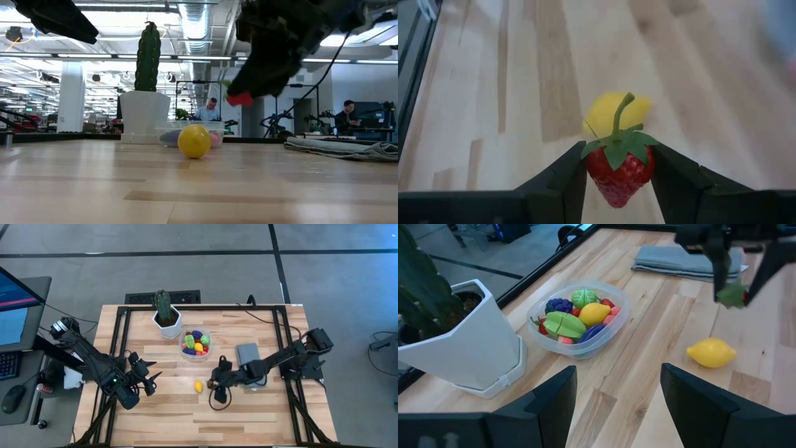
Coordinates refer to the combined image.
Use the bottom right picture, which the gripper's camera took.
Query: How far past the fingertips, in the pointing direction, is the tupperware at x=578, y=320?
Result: 9.9 inches
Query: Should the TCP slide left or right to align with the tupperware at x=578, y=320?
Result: left
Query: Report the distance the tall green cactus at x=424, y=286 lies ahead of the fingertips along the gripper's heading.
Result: 5.4 inches
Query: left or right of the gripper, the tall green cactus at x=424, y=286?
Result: left
